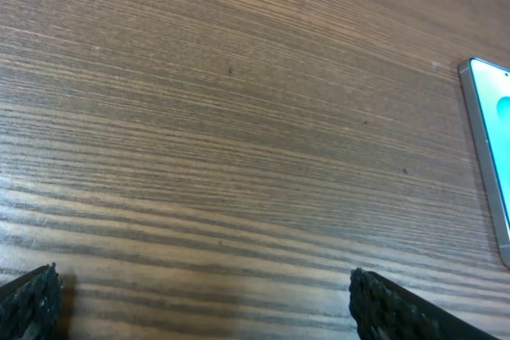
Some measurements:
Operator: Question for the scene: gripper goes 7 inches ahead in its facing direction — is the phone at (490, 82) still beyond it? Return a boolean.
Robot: False
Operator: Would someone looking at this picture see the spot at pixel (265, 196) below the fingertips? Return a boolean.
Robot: False.
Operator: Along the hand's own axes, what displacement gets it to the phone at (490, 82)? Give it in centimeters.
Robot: The gripper should go 19.3 centimeters right, 3.5 centimeters up and 15.0 centimeters forward.
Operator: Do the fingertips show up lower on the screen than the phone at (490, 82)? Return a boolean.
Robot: True.
